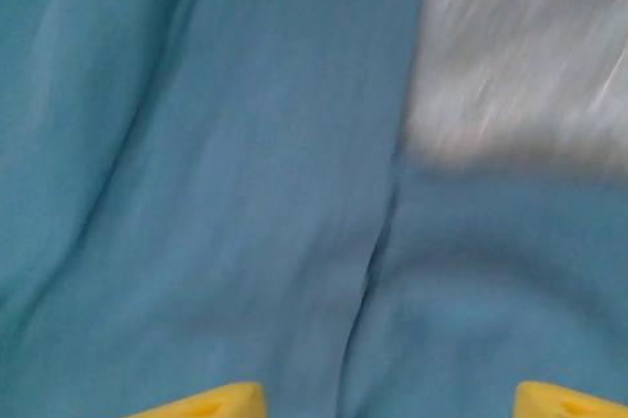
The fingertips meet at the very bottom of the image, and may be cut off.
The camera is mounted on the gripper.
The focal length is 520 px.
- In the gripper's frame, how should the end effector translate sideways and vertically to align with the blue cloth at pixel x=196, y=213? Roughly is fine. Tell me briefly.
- Go 9 centimetres left and 3 centimetres down.
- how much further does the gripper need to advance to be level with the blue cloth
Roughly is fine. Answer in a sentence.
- Ignoring sideways offset, the blue cloth is ahead of the fingertips along the approach axis by 14 centimetres.
